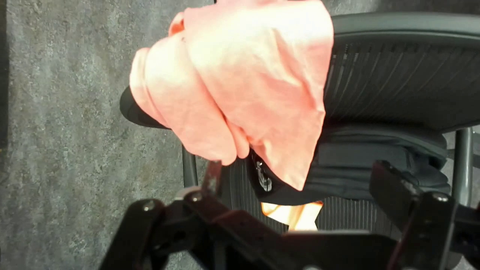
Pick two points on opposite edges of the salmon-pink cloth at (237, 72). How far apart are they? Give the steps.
Actual span ~ 18.2 cm
Edge pixels: (153, 45), (322, 99)
Span in pixels = sqrt((322 - 153)**2 + (99 - 45)**2) = 177 px
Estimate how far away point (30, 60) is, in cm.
139.5
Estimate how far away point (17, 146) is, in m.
1.516
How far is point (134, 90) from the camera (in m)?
0.285
